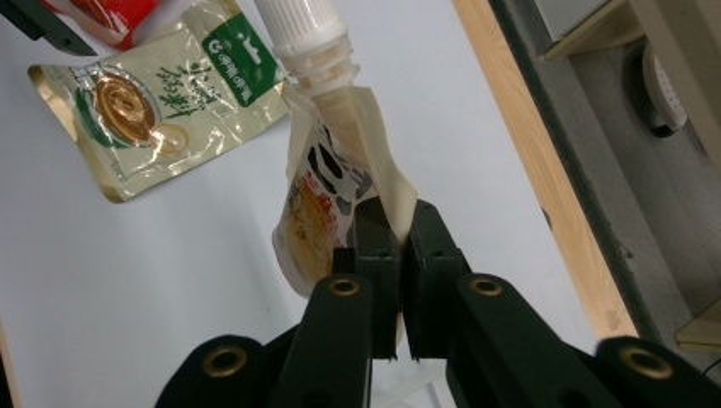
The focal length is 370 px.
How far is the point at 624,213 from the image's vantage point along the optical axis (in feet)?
4.529

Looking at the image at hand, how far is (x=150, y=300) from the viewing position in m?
0.277

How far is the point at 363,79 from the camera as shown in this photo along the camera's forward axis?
394 millimetres

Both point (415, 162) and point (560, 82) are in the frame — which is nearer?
point (415, 162)

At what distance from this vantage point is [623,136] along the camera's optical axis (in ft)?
4.873

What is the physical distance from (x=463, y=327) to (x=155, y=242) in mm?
286

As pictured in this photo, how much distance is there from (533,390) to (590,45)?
1829mm

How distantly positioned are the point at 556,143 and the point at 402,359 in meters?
1.285

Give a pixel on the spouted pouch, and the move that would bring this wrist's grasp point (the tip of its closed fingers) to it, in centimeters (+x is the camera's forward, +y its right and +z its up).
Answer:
(335, 196), offset (0.7, -1.7, 0.9)

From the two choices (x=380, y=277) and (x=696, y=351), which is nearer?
(x=380, y=277)

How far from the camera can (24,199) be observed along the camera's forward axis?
266 mm

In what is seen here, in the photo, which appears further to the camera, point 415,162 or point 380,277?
point 415,162

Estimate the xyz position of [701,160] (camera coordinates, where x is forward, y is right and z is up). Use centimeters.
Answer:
(162.9, 151.7, 19.0)

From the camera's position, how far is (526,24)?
1453 millimetres

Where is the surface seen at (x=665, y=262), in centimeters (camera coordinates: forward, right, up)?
(138.7, 115.9, -22.4)

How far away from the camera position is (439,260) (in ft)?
0.248

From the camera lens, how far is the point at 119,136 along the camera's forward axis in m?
0.286

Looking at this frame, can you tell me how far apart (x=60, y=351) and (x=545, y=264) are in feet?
1.463
